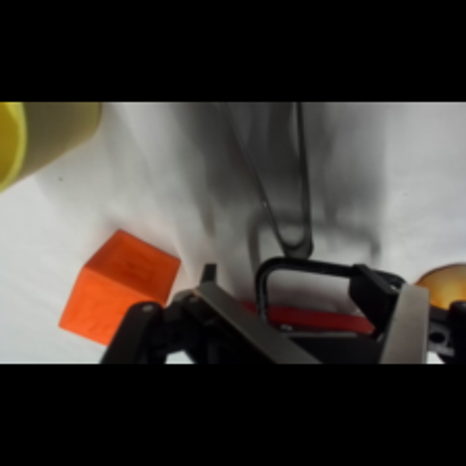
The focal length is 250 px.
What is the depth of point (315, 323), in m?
0.214
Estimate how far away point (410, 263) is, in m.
0.208
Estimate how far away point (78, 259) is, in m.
0.209
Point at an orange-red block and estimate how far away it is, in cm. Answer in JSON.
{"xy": [127, 271], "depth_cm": 16.8}
